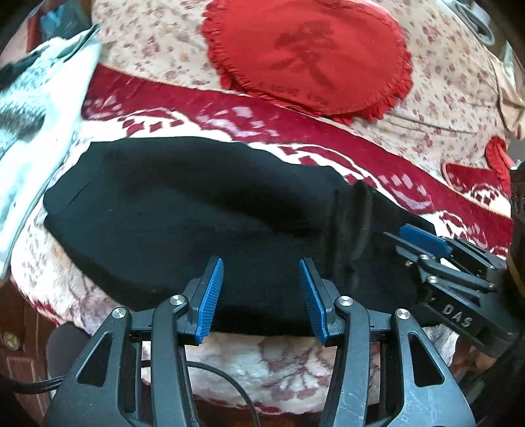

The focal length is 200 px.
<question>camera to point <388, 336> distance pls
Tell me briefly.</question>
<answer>6.2cm.</answer>
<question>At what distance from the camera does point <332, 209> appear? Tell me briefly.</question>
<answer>It's 15.9cm away.</answer>
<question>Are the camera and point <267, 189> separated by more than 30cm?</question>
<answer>no</answer>
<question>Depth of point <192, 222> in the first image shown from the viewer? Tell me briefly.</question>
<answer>It's about 14.3cm away.</answer>
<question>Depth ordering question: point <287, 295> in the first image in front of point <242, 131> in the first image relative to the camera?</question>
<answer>yes</answer>
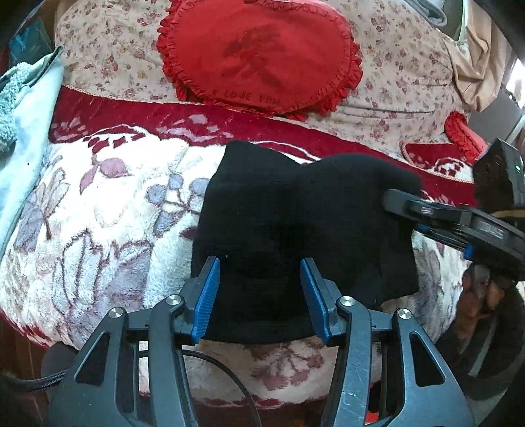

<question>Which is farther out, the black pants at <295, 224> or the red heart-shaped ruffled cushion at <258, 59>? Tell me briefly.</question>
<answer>The red heart-shaped ruffled cushion is further.</answer>
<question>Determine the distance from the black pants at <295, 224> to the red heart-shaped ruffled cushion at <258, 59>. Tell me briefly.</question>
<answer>It's about 32.5cm.</answer>
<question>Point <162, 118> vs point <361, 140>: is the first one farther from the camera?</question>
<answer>no</answer>
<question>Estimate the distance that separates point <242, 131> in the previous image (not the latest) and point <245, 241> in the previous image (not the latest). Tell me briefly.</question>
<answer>The distance is about 14.6cm.</answer>
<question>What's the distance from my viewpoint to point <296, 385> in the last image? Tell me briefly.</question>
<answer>It's roughly 14.3cm from the lens.</answer>
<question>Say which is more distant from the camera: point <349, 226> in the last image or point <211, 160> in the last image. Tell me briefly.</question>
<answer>Point <211, 160> in the last image is more distant.</answer>
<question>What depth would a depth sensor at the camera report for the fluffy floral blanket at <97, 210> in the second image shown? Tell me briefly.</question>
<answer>Approximately 16.0cm.</answer>
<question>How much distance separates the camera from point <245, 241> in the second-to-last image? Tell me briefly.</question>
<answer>Maybe 14.6cm.</answer>
